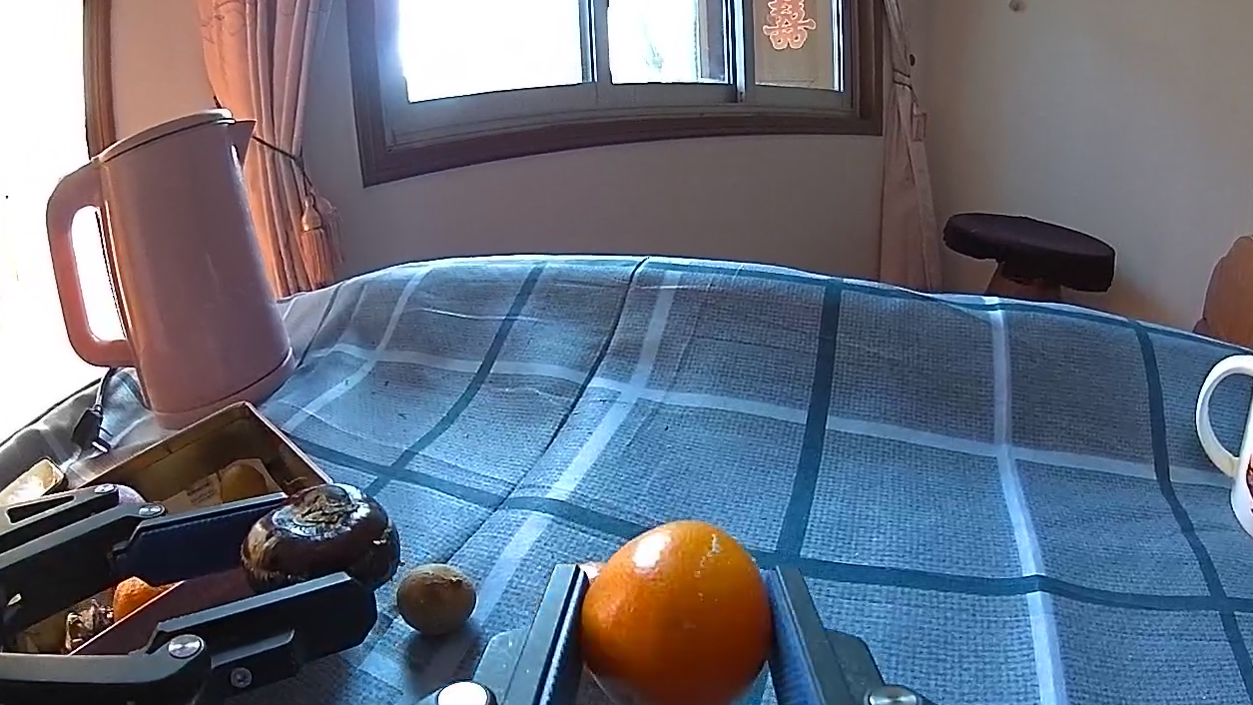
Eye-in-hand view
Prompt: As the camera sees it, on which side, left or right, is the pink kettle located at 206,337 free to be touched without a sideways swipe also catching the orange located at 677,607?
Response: left

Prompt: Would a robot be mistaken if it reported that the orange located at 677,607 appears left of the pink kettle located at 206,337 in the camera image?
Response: yes

